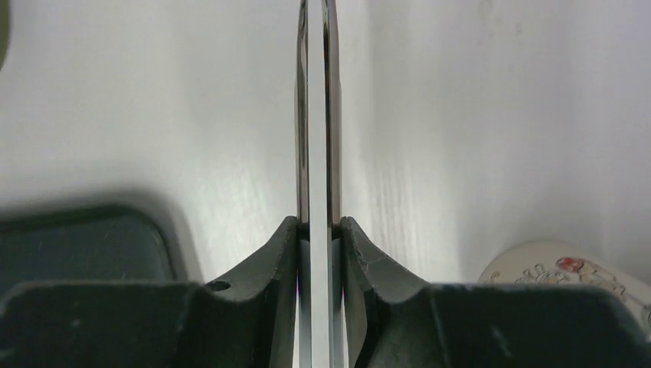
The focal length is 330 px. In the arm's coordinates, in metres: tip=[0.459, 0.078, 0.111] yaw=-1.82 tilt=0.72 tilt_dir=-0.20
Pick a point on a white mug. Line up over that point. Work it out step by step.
White mug: pixel (541, 262)
Spot straight below the gripper: (328, 184)
Error right in the image ~ 0.145 m
Error up in the image ~ -0.049 m
Image right, in the arm's axes = (cos(yaw), sin(yaw)) = (cos(-1.82), sin(-1.82)) = (-0.247, -0.969)
Image up, in the arm's axes = (-sin(yaw), cos(yaw)) = (0.969, -0.247)
Move = error right * image right + error up * image up = 0.145 * (-0.247, -0.969) + (-0.049) * (0.969, -0.247) = (-0.083, -0.128) m
Goal = tip + move = (0.459, 0.078) + (-0.083, -0.128) = (0.376, -0.050) m
Distance to move = sqrt((-0.083)**2 + (-0.128)**2) = 0.153 m
Lined up to begin with (within 0.02 m)? 0.153 >= 0.02, so no
